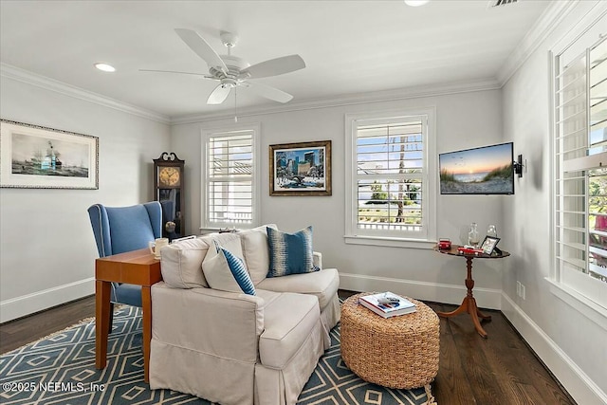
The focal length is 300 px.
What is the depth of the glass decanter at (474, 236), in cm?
296.5
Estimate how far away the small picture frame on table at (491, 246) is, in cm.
275.2
